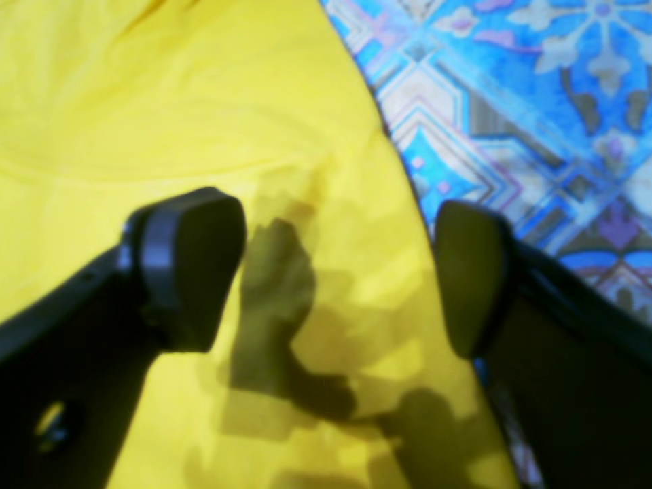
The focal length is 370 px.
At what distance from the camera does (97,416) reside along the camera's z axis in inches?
2.61

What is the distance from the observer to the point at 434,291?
0.403 feet

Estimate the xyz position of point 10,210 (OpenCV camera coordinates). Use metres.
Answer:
(-0.144, -0.015, 0.169)

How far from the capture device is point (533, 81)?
0.435 feet

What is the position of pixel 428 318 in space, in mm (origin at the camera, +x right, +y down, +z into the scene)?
(33, 24, 121)

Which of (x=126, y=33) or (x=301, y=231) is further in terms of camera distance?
(x=126, y=33)

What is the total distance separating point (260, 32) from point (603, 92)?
0.134 metres

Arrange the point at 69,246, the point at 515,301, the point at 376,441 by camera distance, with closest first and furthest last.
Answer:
1. the point at 515,301
2. the point at 376,441
3. the point at 69,246

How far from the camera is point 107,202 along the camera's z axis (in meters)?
0.159

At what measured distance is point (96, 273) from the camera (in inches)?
2.74

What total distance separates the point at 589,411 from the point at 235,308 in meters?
0.108

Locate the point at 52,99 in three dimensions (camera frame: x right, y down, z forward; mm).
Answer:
(-132, -70, 178)

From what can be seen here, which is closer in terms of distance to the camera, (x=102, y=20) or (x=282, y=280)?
(x=282, y=280)

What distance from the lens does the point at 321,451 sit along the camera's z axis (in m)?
0.119

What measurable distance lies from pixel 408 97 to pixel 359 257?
0.065m

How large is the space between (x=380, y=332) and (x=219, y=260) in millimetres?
60

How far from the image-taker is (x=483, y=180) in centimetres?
12.8

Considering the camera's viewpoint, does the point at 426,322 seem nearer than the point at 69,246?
Yes

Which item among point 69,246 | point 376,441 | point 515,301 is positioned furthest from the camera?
point 69,246

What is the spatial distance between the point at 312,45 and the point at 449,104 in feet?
0.203

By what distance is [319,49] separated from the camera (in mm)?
153

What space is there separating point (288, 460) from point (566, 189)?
12.6cm

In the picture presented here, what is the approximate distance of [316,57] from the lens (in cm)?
15.2
